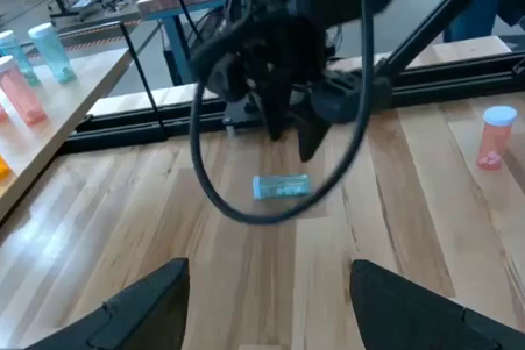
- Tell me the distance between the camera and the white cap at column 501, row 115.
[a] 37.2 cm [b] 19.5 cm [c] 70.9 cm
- a
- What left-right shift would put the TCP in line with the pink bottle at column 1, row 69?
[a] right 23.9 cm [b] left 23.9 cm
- b
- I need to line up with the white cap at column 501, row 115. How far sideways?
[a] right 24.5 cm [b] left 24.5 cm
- a
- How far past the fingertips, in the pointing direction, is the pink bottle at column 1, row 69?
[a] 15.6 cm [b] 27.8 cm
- b
